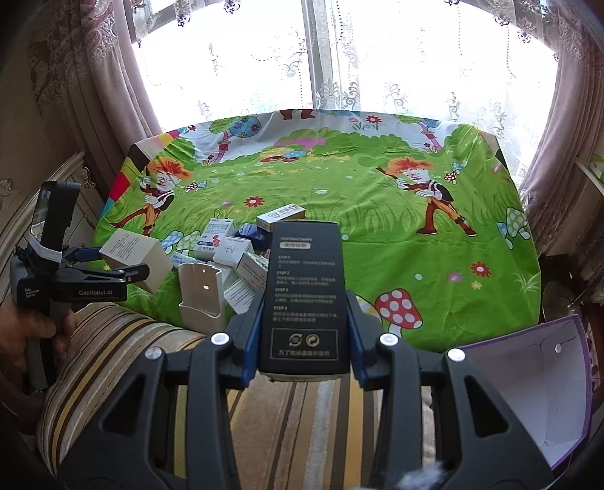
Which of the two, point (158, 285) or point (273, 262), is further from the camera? Point (158, 285), I'd say.
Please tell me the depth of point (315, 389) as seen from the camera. Depth: 14.6 cm.
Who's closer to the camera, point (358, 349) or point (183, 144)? It's point (358, 349).
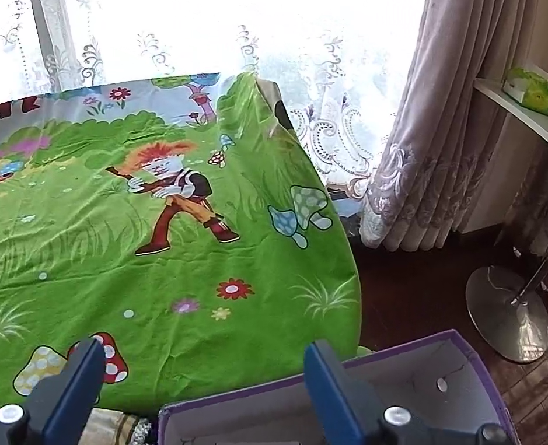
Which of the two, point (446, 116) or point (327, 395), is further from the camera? Point (446, 116), I'd say.
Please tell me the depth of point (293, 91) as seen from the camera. Depth: 90.1 cm.
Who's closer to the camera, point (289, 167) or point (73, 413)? It's point (73, 413).
